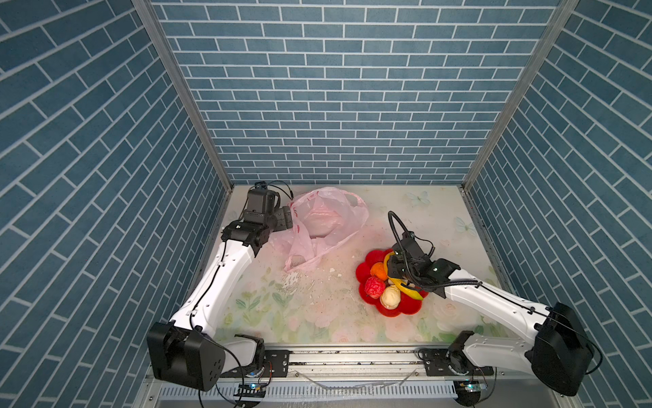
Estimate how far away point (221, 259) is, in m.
0.488
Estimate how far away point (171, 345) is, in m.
0.410
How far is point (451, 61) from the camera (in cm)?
83.5
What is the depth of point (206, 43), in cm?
79.2
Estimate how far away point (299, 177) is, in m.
1.244
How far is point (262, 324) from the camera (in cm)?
82.8
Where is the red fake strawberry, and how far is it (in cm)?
(374, 286), 83.3 cm
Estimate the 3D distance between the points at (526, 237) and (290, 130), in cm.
97.4
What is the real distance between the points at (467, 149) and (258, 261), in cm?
101.3
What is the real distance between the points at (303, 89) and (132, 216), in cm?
66.4
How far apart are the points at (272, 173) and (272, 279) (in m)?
0.524
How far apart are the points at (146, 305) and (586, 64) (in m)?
1.402
